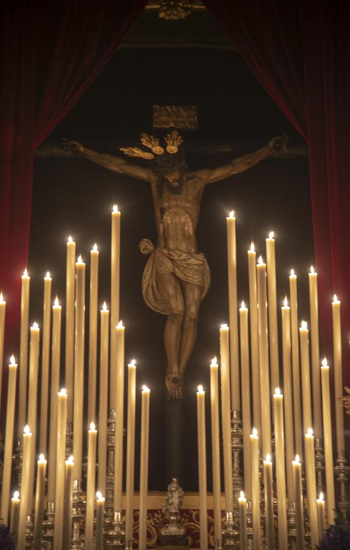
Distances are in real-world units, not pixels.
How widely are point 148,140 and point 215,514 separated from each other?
303 centimetres

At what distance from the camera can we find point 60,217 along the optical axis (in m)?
8.86

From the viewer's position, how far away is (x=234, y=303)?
274 inches

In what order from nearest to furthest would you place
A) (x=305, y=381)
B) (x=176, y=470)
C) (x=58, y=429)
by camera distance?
(x=58, y=429) → (x=305, y=381) → (x=176, y=470)

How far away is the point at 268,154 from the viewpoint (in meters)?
8.70

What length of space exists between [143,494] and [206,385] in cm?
262

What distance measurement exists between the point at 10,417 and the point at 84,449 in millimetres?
2147

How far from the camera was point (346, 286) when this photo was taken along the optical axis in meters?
7.67

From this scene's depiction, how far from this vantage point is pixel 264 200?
29.4 ft

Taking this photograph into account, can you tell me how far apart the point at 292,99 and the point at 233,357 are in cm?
193

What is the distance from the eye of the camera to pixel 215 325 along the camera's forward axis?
8.70 m

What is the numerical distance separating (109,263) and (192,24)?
1.44 metres

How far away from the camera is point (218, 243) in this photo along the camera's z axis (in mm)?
8871

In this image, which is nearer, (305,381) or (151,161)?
(305,381)

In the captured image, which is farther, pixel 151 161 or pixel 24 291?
pixel 151 161

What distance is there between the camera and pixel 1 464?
23.0ft

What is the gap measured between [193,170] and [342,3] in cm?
121

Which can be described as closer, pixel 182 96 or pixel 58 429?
pixel 58 429

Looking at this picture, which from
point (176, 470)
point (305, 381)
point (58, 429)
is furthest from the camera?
point (176, 470)

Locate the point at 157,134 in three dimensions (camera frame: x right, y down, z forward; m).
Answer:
(-0.09, -0.76, 9.05)

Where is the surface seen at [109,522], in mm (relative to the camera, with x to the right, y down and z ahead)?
(-242, 905, 6101)

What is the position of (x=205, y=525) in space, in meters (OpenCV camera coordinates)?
(0.11, 0.89, 5.94)

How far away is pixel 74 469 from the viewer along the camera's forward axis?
6.03 metres
